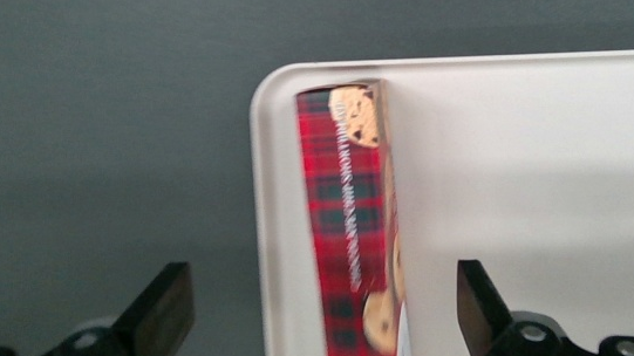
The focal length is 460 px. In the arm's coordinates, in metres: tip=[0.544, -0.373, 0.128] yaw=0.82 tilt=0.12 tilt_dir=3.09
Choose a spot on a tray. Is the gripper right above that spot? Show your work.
Tray: pixel (568, 170)
Spot straight below the gripper: (334, 228)
Offset right in the image ~ 0.132 m
Offset up in the image ~ 0.012 m
Image right, in the arm's axes = (cos(yaw), sin(yaw)) = (cos(0.82), sin(0.82)) = (0.682, 0.731)
Image up, in the arm's axes = (-sin(yaw), cos(yaw)) = (-0.731, 0.682)
Move = offset right * image right + offset up * image up = 0.132 * (0.682, 0.731) + 0.012 * (-0.731, 0.682) = (0.081, 0.105) m
Goal = tip + move = (0.544, -0.373) + (0.081, 0.105) = (0.625, -0.268) m
Distance to move = sqrt(0.081**2 + 0.105**2) = 0.133 m
Lined up (within 0.02 m)? 0.133 >= 0.02, so no
